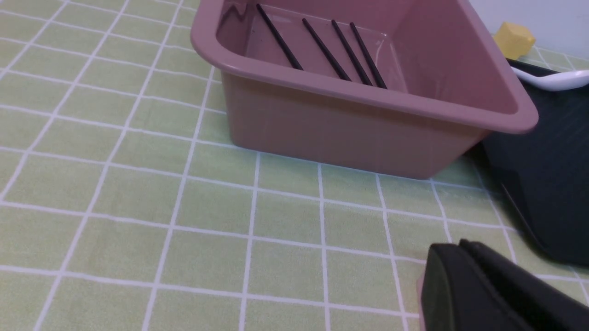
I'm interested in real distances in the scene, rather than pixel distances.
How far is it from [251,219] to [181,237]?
0.147 feet

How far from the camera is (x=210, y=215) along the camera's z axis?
259 mm

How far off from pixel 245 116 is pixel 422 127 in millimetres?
116

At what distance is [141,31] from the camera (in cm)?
38.2

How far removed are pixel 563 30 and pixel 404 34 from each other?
0.978ft

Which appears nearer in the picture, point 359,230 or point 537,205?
point 359,230

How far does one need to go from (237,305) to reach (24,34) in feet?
0.94

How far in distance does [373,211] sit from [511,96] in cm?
12.3

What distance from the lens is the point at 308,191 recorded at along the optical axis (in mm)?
295

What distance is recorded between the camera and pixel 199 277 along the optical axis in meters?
0.23

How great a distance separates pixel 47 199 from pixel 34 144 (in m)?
0.05

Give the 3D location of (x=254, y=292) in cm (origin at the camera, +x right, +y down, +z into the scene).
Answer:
(-2.3, 6.8, 23.1)

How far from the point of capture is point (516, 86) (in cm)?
29.5

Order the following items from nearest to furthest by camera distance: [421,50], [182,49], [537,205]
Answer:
[537,205], [182,49], [421,50]

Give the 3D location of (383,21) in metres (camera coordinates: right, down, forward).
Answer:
(0.101, -0.174, 0.488)

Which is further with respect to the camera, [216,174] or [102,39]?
[102,39]

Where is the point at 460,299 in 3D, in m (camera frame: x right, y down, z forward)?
(0.035, 0.028, 0.089)

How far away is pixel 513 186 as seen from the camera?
0.32m

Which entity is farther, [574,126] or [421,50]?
[574,126]

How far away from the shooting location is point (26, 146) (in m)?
0.26

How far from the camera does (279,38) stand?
1.398 ft

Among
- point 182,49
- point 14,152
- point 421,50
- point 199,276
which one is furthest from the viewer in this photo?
point 421,50

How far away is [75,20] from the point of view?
36.8cm
